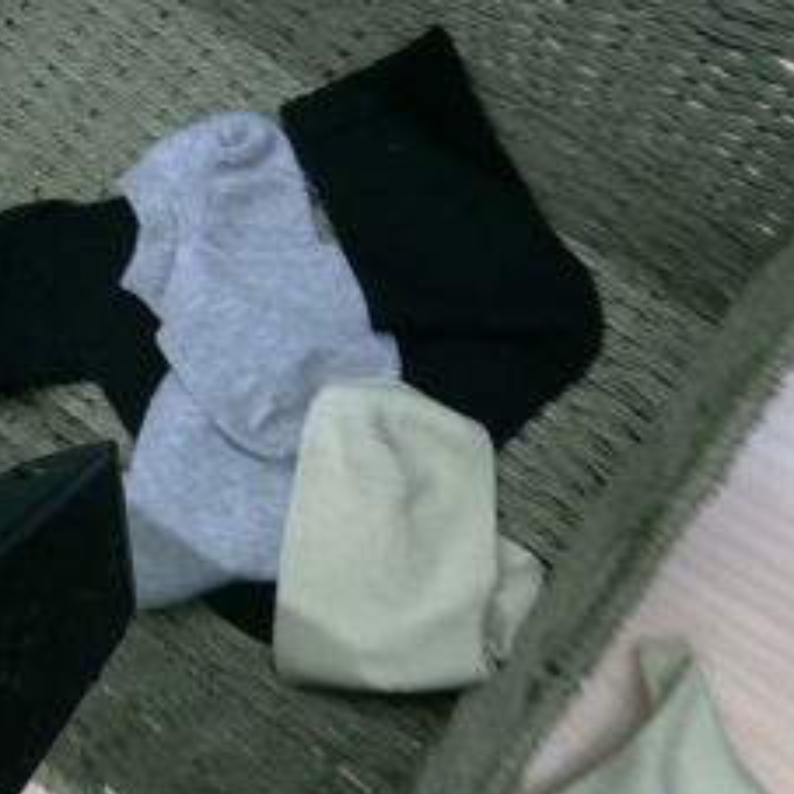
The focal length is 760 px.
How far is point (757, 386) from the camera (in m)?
0.168
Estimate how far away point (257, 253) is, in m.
0.283
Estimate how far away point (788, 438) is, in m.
0.285
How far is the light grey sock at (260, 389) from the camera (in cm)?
28.6
